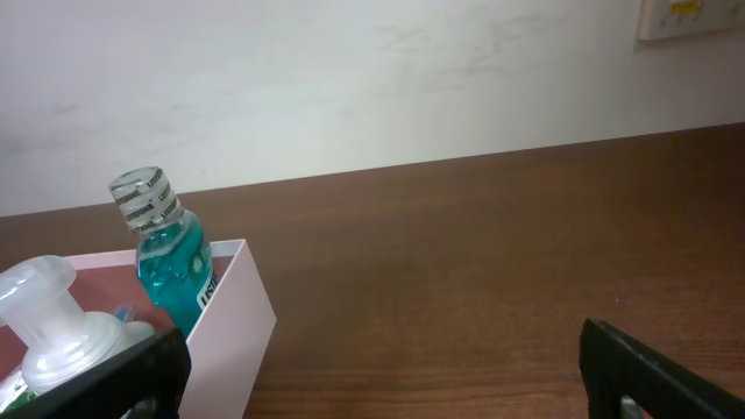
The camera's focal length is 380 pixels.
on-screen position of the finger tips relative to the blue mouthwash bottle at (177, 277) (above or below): below
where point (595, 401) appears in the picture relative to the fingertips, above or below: below
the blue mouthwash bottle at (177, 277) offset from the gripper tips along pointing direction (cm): 12
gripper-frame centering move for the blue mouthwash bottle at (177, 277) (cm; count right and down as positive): (-12, 6)
